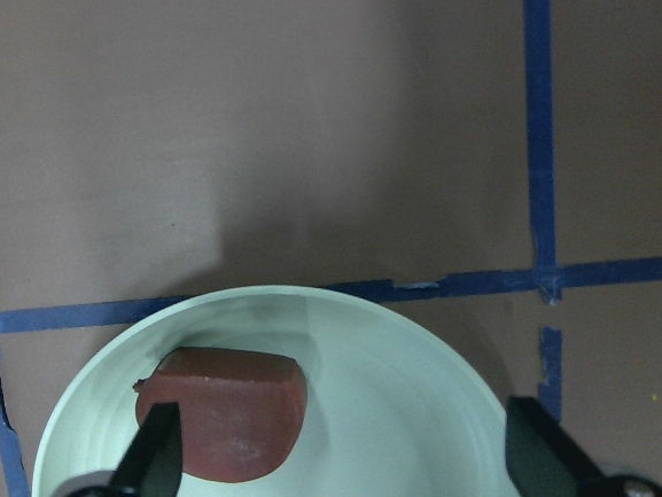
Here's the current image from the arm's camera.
- Horizontal alignment with the bun at pixel (227,411) requires moving which way, left or right?
- Left, as far as I can tell.
- Would the gripper still be short of the bun at pixel (227,411) after advancing 60 millimetres in the direction it points?
- no
